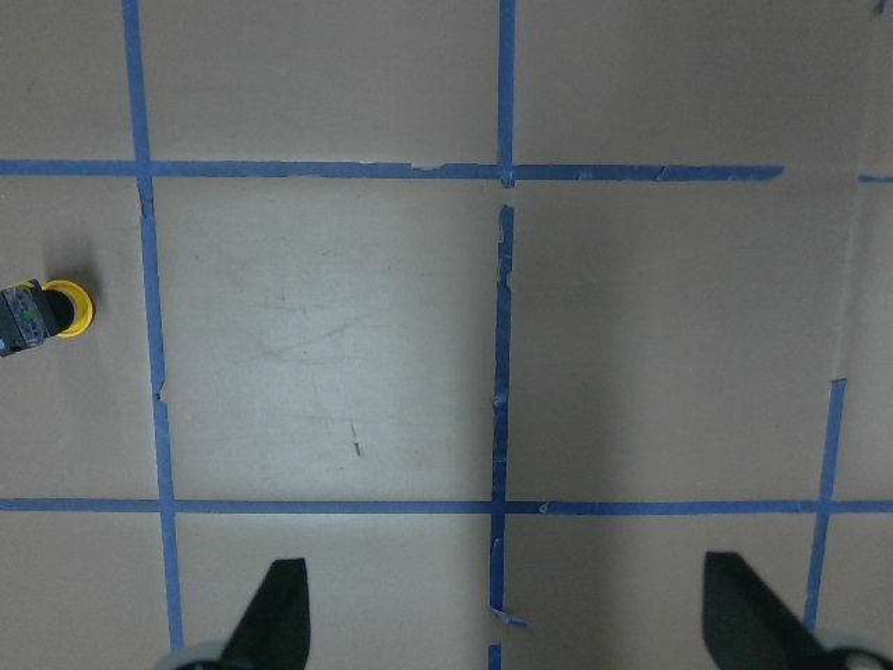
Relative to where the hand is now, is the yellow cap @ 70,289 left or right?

left

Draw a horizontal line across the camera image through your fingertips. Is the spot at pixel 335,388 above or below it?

above

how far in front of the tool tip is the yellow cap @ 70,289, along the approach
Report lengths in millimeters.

274 millimeters

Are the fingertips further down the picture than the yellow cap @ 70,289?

yes

